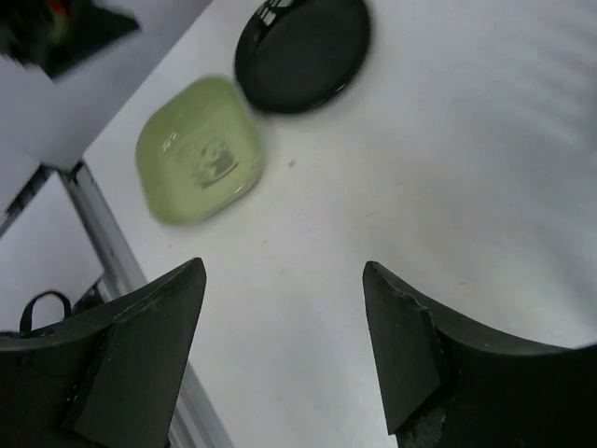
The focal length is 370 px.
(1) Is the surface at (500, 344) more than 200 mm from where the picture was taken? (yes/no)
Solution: no
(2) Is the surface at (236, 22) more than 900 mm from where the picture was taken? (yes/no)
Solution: no
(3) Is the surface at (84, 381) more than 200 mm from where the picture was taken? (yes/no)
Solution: no
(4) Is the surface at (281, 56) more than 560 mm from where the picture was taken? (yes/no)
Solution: no
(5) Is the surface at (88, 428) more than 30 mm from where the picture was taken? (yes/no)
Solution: yes
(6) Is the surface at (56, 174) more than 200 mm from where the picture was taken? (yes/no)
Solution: yes
